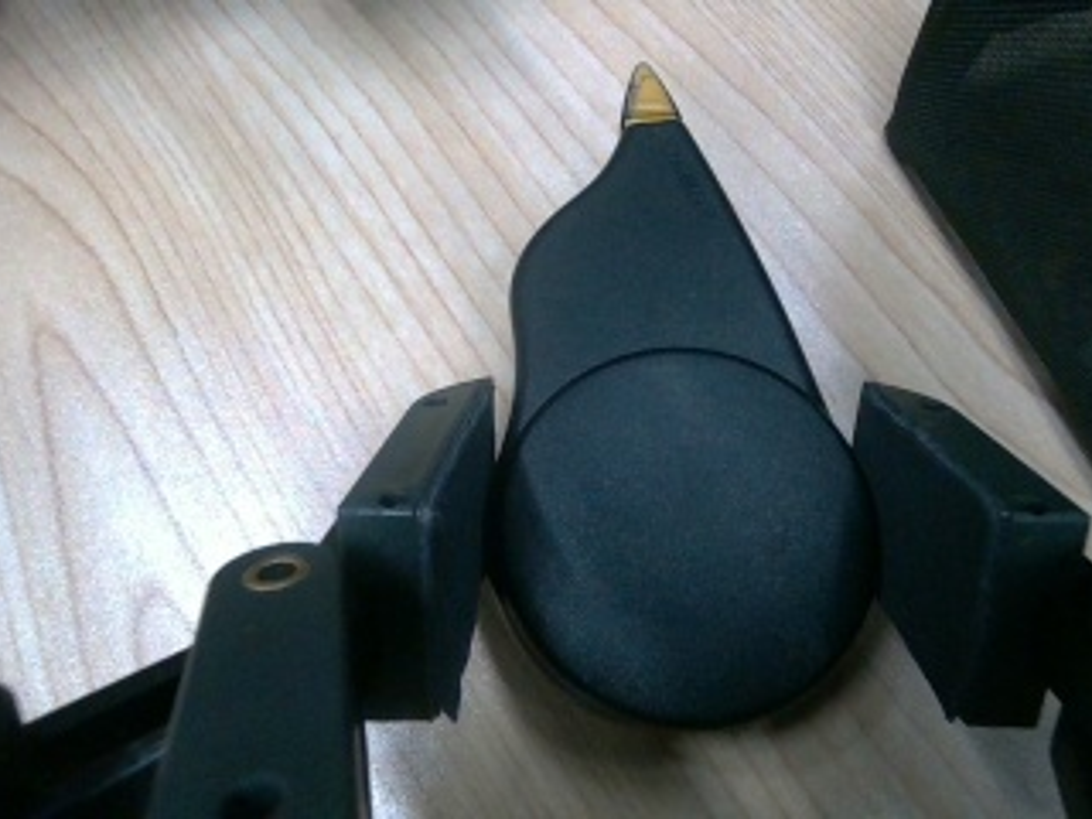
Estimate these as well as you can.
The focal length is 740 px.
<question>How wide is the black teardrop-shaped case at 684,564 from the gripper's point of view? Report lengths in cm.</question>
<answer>4.0 cm</answer>
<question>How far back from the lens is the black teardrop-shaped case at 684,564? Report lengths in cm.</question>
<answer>8.1 cm</answer>
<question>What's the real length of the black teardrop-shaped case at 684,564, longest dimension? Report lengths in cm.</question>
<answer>6.4 cm</answer>
